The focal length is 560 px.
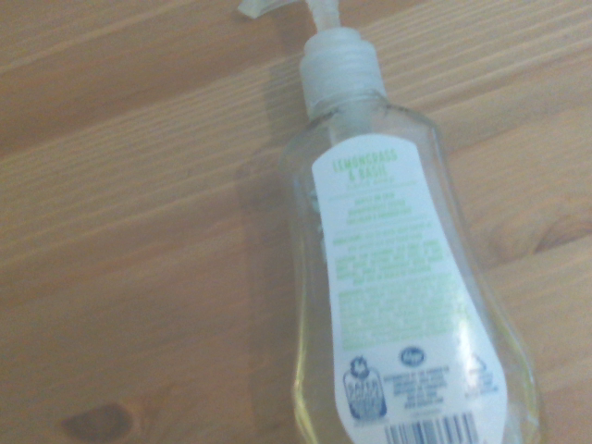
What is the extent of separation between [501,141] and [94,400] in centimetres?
17.6

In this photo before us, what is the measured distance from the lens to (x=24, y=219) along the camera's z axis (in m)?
0.216

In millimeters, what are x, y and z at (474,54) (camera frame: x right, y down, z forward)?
(69, -66, 214)

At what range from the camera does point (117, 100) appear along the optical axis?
222 millimetres

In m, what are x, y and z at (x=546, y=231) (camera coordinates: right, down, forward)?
(0.090, 0.001, 0.202)

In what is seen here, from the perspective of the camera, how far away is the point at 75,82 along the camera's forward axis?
22.4 centimetres

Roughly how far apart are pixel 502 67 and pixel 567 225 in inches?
2.49

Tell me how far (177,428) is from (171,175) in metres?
0.093

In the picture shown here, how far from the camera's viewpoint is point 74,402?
0.203m

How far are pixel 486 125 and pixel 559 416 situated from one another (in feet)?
0.345

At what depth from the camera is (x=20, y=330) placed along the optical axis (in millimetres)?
209

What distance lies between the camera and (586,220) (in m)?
0.201

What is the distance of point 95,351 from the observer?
0.206 metres

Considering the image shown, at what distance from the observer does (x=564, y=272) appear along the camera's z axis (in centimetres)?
19.9

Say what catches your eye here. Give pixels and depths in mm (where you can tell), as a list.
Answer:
- white paper label (399, 296)
- cloudy white plastic pump (338, 66): 192 mm
